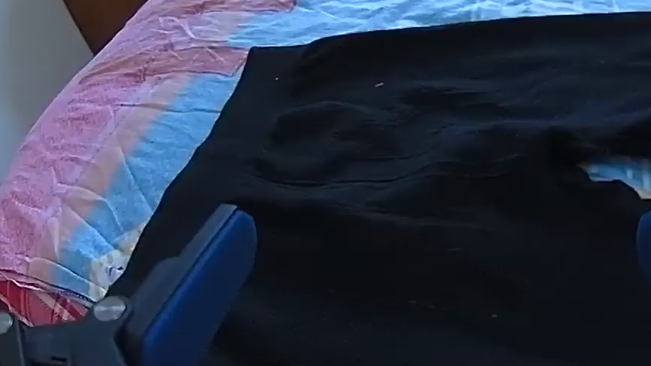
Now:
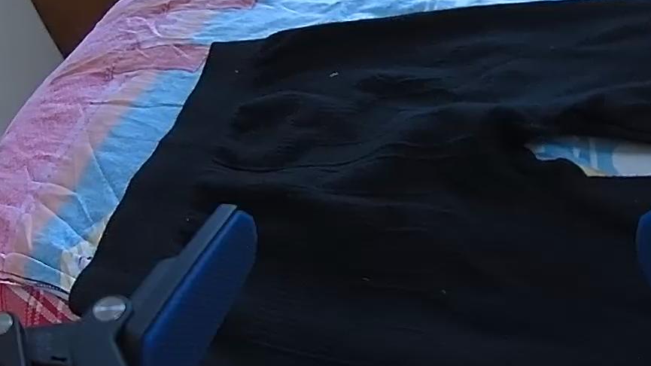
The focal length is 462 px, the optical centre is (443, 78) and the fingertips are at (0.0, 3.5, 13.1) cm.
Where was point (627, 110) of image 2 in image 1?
out of view
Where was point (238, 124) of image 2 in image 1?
[277, 135]
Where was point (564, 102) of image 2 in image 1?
[617, 121]
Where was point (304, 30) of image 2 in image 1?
[347, 37]
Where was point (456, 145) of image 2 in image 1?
[507, 164]
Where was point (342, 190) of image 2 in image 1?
[386, 208]
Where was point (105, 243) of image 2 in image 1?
[137, 254]
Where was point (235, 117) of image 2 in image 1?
[274, 127]
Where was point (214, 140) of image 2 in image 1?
[252, 151]
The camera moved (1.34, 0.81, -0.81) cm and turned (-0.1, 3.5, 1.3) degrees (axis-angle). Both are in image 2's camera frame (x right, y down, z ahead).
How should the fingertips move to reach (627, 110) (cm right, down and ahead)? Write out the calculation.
In image 1: out of view, so can't triangulate
Estimated depth ~ 25.0 cm
Right of the camera ~ 10.5 cm
Down from the camera ~ 1.8 cm
Offset = (right, down, depth) - fingertips = (10.5, 1.8, 25.0) - (0.0, 3.5, 13.1) = (10.5, -1.7, 11.9) cm
Between the fingers? no
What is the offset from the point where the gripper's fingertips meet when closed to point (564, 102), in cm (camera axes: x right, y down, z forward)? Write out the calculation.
In image 1: (617, 121)
Lens distortion: too large to triangulate
Estimated depth ~ 25.4 cm
Right of the camera = (x - centre x) * depth / focal length = (564 - 443) * 25.4 / 462 = 6.7 cm
Down from the camera = (y - centre y) * depth / focal length = (102 - 78) * 25.4 / 462 = 1.3 cm
Offset = (right, down, depth) - fingertips = (6.7, 1.3, 25.4) - (0.0, 3.5, 13.1) = (6.7, -2.2, 12.3) cm
Between the fingers? no
